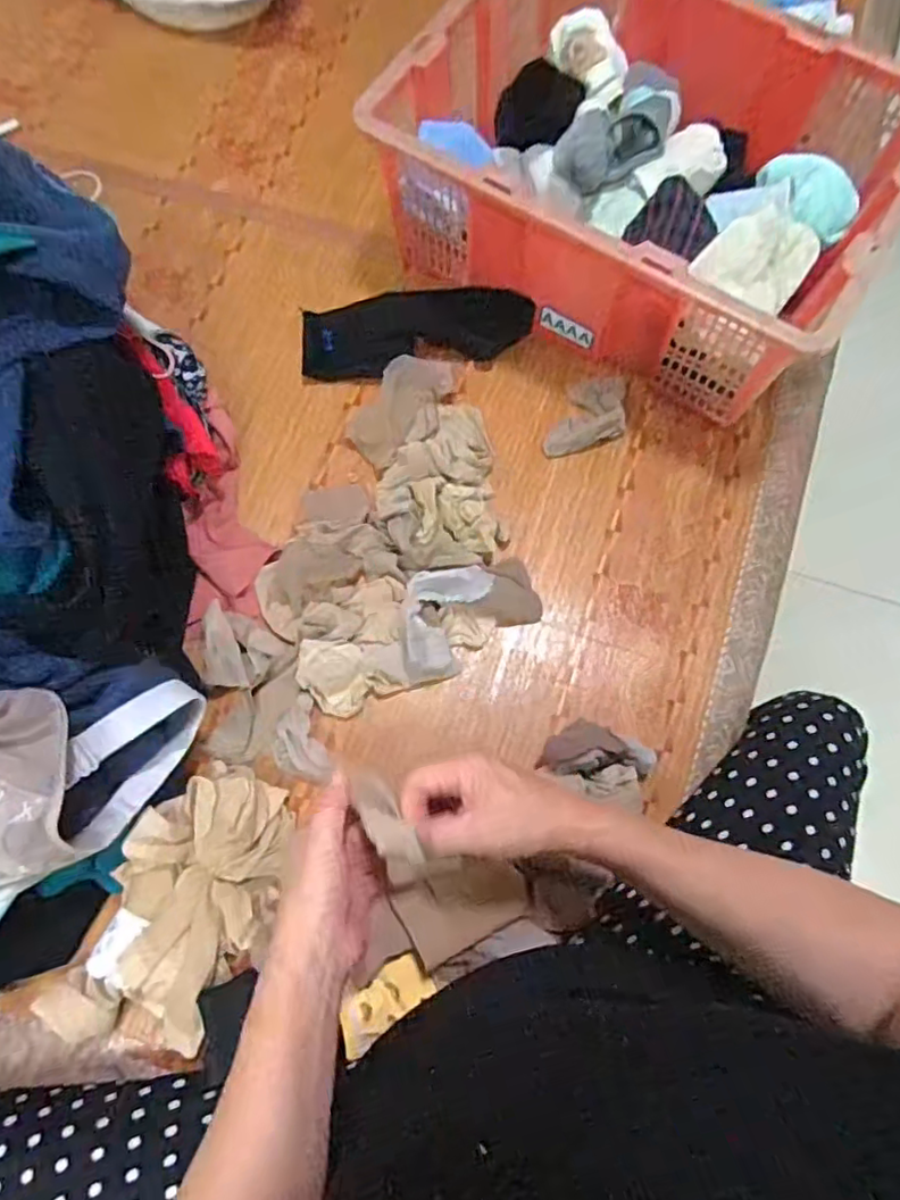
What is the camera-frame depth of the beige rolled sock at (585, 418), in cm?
69.1
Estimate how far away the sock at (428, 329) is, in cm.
70.5
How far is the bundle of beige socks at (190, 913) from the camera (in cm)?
55.3
